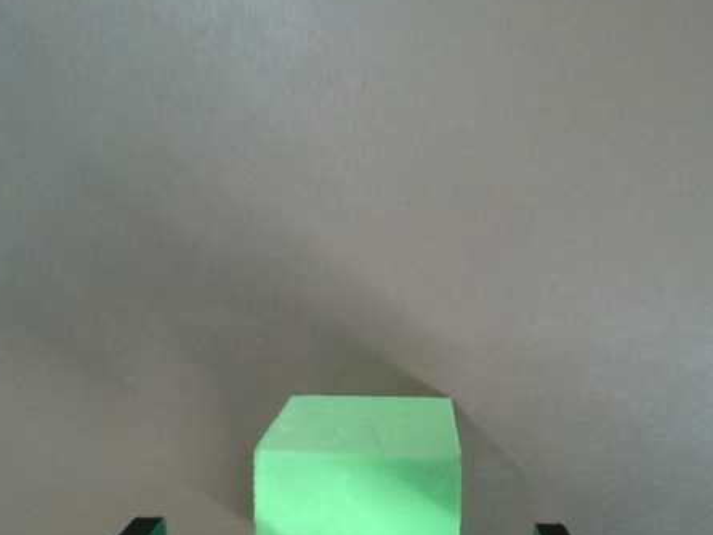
(1) Could you estimate how far the spot at (177, 0) is from the camera?
Solution: ~8.8 inches
(2) Could you estimate how far the green block at pixel (358, 524) is from the camera?
Solution: ~6.5 inches
(3) Could you estimate how far the spot at (32, 317) is from the camera?
Solution: ~9.4 inches
